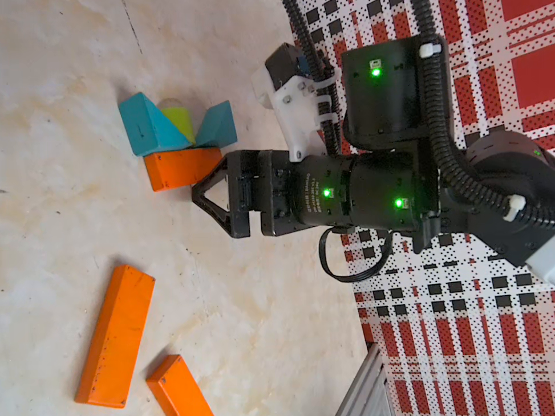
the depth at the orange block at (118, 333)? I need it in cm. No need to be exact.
roughly 26 centimetres
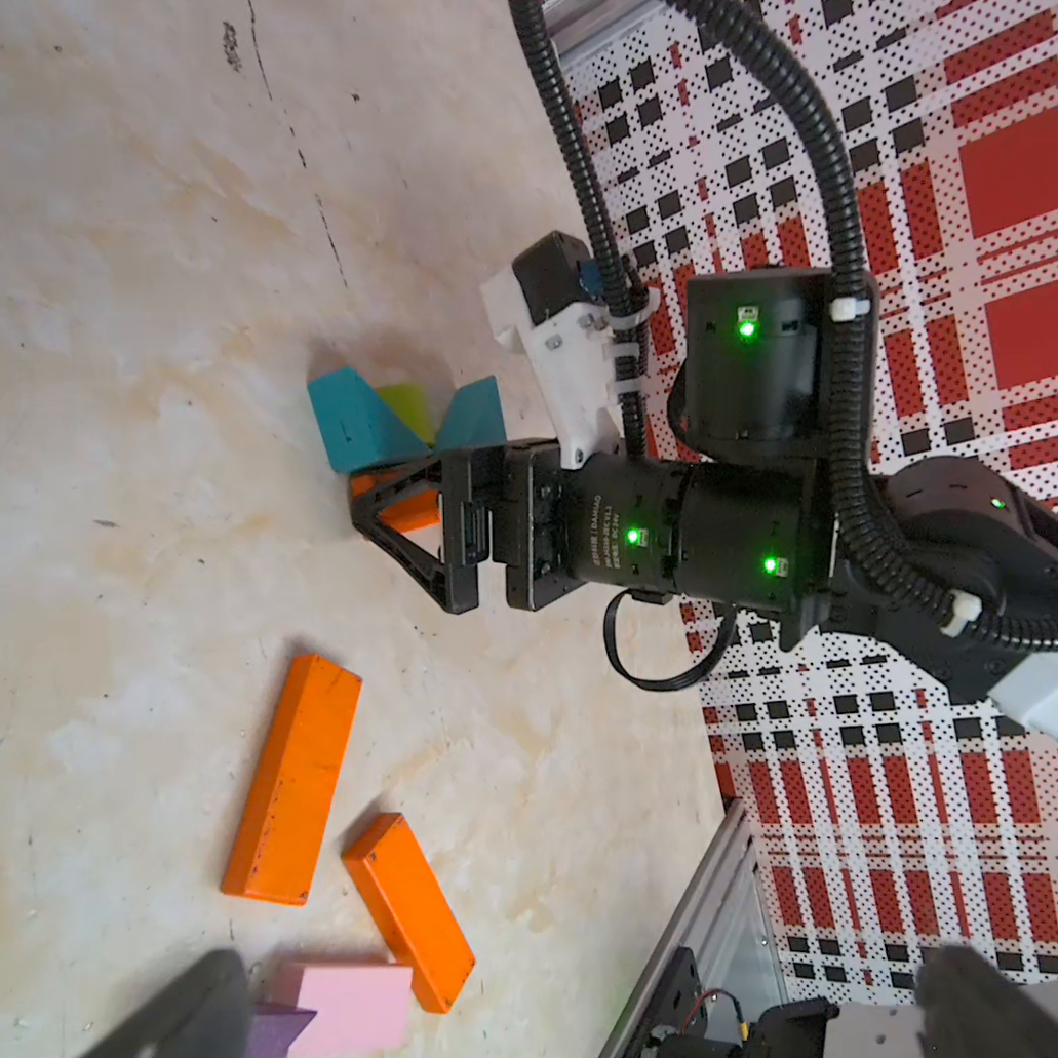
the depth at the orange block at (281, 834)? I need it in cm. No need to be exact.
roughly 26 centimetres
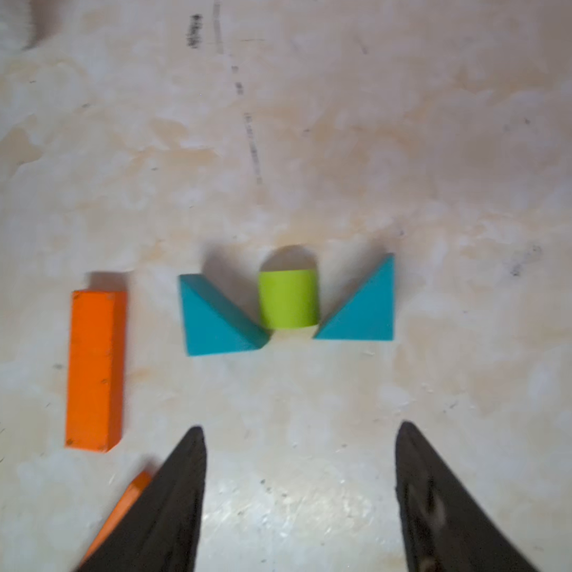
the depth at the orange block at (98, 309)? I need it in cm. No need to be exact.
roughly 22 centimetres
